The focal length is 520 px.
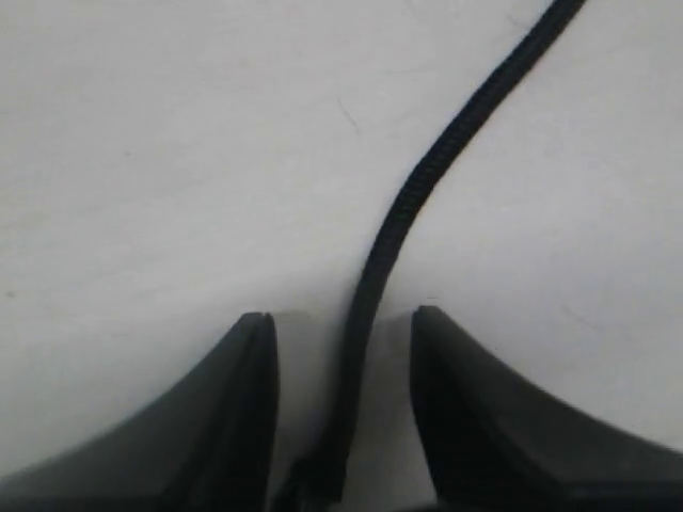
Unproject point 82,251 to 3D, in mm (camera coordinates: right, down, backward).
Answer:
(-65, 5, -135)

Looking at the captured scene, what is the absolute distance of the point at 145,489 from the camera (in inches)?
2.13

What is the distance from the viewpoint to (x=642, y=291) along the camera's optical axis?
0.13 meters

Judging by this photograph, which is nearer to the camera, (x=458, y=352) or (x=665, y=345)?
(x=458, y=352)

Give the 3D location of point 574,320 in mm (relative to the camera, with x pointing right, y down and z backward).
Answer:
(57, 21, -128)

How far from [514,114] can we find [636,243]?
0.144 ft

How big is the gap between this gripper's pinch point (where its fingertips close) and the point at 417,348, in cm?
1.9

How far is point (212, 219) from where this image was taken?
0.443 feet

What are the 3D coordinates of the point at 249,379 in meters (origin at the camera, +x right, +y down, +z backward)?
(-0.016, 0.026, -0.091)

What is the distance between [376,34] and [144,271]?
0.09 metres

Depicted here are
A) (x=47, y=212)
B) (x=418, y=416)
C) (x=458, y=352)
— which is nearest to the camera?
(x=458, y=352)

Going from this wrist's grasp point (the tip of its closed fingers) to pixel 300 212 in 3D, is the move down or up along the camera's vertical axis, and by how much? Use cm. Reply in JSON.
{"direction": "up", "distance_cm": 3.7}

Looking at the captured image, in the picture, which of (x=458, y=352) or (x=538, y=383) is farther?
(x=538, y=383)

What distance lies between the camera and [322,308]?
131mm

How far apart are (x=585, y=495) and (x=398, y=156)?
0.10 meters

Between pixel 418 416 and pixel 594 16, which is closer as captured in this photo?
pixel 418 416

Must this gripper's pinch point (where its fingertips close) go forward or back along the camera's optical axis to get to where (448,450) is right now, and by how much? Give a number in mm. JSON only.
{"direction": "back", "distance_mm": 29}

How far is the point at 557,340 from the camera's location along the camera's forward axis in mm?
128

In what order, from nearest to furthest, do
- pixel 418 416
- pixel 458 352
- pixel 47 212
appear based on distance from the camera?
pixel 458 352, pixel 418 416, pixel 47 212

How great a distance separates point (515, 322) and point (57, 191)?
0.12 m

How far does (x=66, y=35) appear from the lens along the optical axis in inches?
5.67

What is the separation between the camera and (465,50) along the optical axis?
14.0 centimetres

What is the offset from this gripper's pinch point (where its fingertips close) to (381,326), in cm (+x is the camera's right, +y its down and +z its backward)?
(0.9, -0.9, -0.9)

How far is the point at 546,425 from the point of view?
0.224 ft

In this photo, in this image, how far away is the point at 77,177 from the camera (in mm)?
138

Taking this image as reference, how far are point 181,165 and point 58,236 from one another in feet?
0.12

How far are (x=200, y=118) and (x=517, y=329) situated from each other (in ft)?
0.32
